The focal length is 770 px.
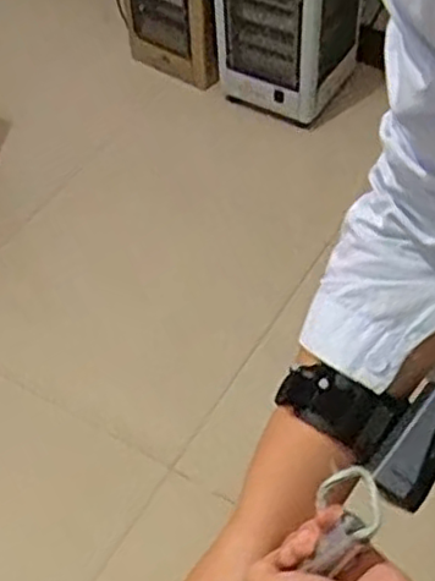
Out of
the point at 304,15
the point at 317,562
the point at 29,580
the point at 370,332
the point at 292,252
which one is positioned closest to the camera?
the point at 317,562

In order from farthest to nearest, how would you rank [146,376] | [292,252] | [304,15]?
[292,252] → [146,376] → [304,15]

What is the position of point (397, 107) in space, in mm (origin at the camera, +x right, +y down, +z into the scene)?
(78, -79, 339)

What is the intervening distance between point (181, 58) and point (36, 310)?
64.3 centimetres

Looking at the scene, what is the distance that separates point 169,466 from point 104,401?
387mm

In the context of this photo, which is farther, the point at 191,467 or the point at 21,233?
the point at 21,233

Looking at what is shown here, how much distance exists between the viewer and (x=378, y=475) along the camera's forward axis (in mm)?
418

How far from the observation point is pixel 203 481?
1.246 meters

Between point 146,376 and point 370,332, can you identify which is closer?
point 370,332

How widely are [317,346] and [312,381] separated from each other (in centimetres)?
2.1

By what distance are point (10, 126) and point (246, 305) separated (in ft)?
2.197

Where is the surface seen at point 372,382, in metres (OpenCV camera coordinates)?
(0.087, 0.052, 0.434)

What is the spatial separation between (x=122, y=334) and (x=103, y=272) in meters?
0.144

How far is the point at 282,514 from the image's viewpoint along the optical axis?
1.422 ft

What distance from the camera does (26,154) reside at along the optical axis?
1.714m

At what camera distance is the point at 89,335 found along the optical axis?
168.1 cm

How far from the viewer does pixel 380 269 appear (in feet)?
1.444

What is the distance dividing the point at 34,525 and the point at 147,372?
505 millimetres

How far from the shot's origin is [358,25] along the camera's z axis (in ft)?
5.384

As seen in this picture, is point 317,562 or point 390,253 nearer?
point 317,562

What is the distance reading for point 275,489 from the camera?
44.0cm

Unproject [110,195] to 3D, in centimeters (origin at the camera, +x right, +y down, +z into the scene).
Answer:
(-23.4, -20.7, 171.0)

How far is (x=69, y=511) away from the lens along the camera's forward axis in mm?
1265
